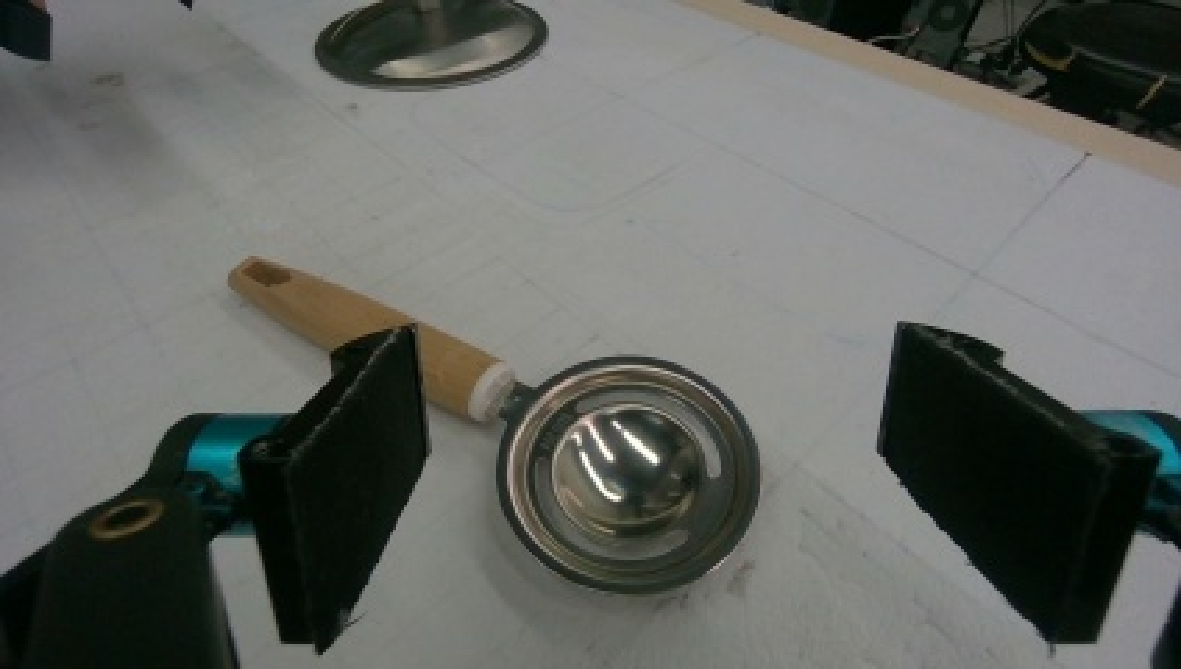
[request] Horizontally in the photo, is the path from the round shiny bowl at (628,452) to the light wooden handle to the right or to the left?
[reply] Left
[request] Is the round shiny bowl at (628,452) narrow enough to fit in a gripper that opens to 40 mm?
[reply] No
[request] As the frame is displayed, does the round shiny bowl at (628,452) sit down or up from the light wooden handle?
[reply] Down
